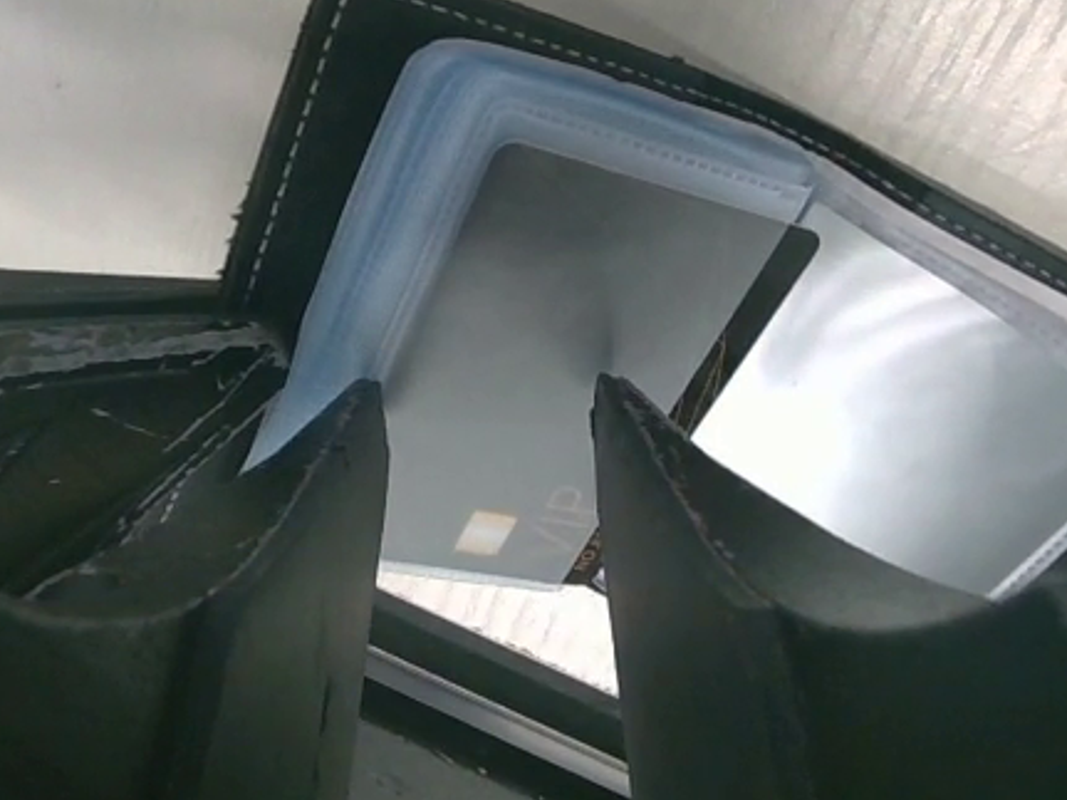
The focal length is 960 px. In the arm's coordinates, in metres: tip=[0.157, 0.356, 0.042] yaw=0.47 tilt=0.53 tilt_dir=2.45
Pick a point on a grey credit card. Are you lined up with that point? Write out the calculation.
Grey credit card: pixel (585, 271)
Spot straight below the gripper: (468, 396)
Error right in the picture ≈ 0.017 m
Error up in the picture ≈ 0.023 m
Picture right, in the arm's axes = (cos(yaw), sin(yaw)) = (cos(0.47), sin(0.47)) = (0.892, 0.453)
Picture up, in the arm's axes = (-sin(yaw), cos(yaw)) = (-0.453, 0.892)
Move = error right × picture right + error up × picture up = 0.017 × (0.892, 0.453) + 0.023 × (-0.453, 0.892) = (0.005, 0.028) m
Target = tip + move = (0.157, 0.356) + (0.005, 0.028) = (0.162, 0.384) m
Distance to move = √(0.005² + 0.028²) = 0.028 m
Lined up (within 0.02 m)? 0.028 ≥ 0.02, so no
